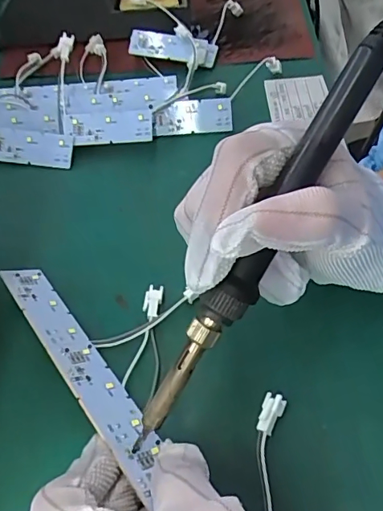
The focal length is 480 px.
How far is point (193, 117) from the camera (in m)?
0.359
